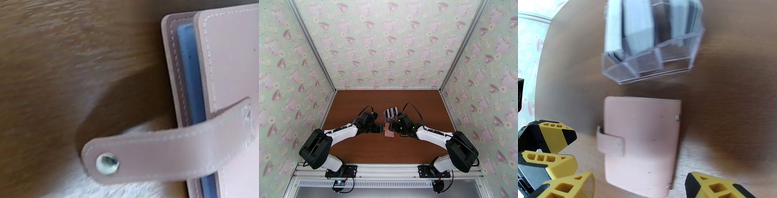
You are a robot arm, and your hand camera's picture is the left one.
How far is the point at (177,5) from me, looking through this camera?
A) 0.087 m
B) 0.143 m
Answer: B
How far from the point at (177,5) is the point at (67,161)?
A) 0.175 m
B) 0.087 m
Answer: B
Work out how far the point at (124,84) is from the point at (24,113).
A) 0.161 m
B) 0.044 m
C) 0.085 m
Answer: B
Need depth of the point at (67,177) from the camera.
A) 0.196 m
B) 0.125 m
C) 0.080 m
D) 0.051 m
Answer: B
